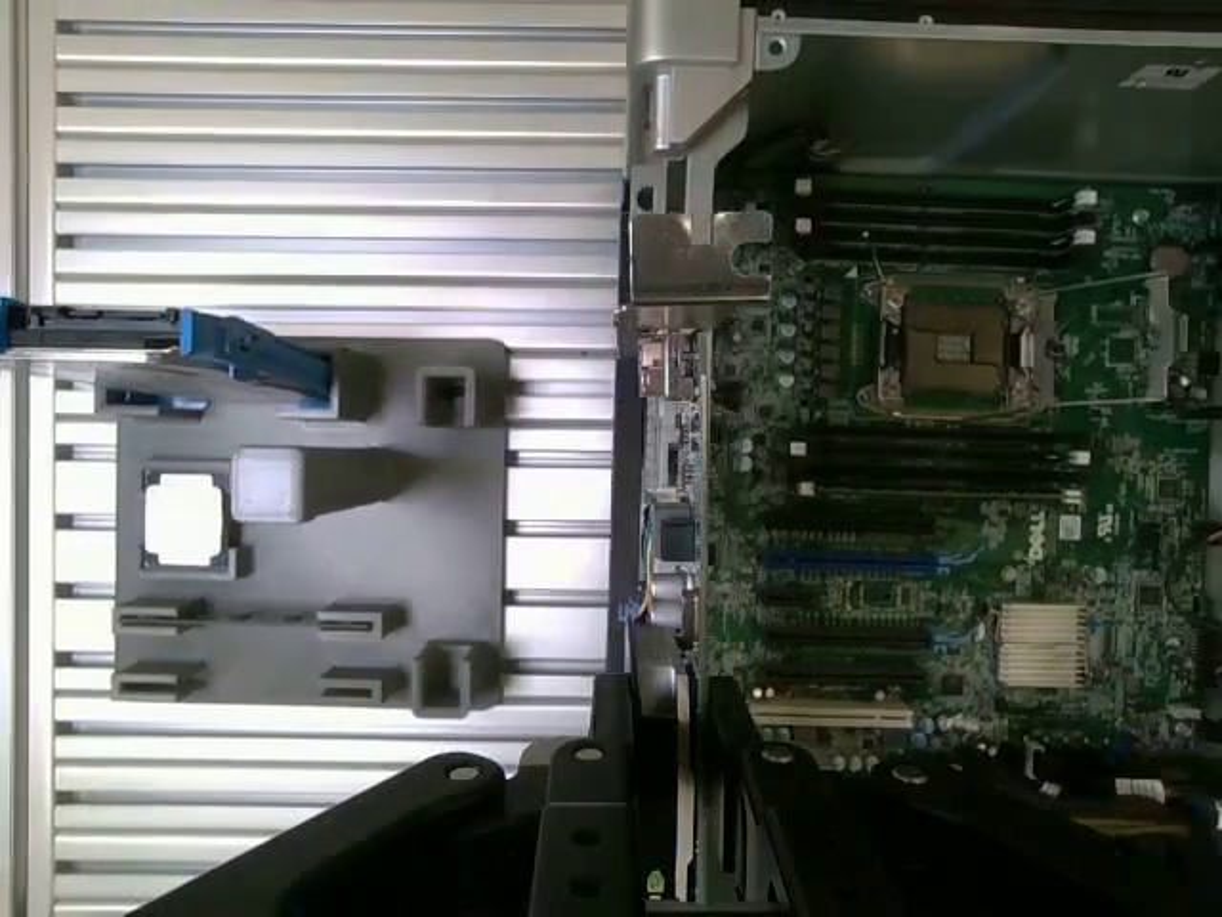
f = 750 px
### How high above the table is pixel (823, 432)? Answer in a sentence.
Its height is 2.0 cm.

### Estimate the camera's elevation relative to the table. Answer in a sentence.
It's 42.2 cm up.

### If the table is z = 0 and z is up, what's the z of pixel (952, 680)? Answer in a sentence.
It's 1.8 cm up.

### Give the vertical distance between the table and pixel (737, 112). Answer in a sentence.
It's 15.4 cm up.

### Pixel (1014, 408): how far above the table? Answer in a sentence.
It's 2.1 cm up.

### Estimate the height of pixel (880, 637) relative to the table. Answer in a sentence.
Its height is 1.9 cm.

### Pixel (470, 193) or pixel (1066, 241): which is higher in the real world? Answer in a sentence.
It's pixel (1066, 241).

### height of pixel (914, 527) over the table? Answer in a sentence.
It's 1.9 cm up.

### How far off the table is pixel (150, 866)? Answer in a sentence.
Its height is 0.0 cm.

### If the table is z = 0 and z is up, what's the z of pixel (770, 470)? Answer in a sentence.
Its height is 1.8 cm.

